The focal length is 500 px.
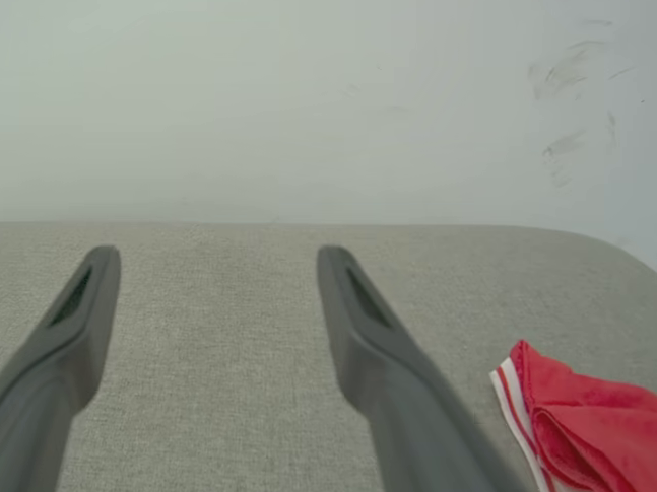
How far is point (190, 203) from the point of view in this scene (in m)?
0.675

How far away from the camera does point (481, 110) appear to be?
2.144 ft

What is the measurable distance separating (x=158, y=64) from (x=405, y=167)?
1.121ft

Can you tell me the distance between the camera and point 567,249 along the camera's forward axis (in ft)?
1.688

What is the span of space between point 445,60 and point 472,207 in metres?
0.202

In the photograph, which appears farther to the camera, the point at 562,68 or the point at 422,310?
the point at 562,68

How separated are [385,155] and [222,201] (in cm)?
22.3

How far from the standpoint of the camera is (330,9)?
57.3 centimetres

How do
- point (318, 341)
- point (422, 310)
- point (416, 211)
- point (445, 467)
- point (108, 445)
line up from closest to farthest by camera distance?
1. point (445, 467)
2. point (108, 445)
3. point (318, 341)
4. point (422, 310)
5. point (416, 211)

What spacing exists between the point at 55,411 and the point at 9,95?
665mm

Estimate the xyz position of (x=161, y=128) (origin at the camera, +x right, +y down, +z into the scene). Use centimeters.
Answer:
(-21.5, -15.5, 61.7)

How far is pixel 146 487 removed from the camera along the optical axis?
9.42 inches

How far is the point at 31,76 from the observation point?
56.2 cm

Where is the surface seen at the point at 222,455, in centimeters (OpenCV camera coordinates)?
(-5.5, 11.1, 26.0)

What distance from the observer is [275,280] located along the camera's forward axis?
0.404m

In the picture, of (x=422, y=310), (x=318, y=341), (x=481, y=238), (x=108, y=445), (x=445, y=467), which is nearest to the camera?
(x=445, y=467)

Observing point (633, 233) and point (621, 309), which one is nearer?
point (621, 309)

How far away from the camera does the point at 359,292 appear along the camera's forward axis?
9.5 centimetres

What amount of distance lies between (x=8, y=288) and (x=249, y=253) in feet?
0.677

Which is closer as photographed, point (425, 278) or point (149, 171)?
point (425, 278)

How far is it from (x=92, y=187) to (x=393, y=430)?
67.3 cm

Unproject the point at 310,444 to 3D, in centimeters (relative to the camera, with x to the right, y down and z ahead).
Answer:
(-1.0, 10.7, 27.6)

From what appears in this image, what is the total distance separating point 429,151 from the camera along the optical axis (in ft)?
2.210
